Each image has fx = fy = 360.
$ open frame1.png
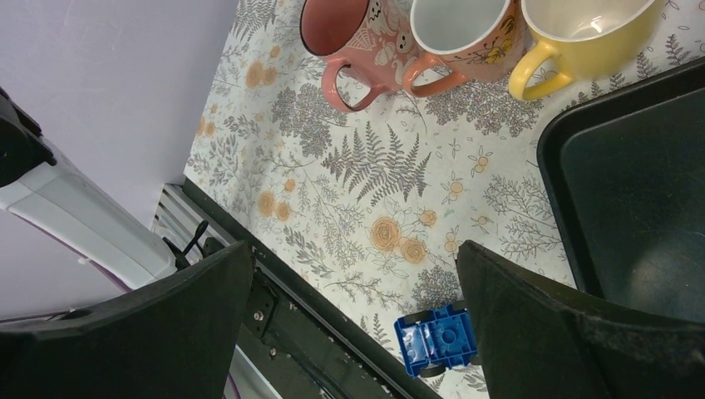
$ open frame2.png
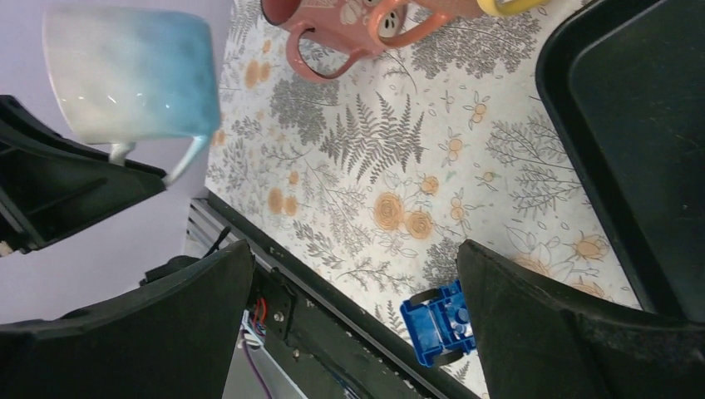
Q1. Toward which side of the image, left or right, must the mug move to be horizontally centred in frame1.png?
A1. left

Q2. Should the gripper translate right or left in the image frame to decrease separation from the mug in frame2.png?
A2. left

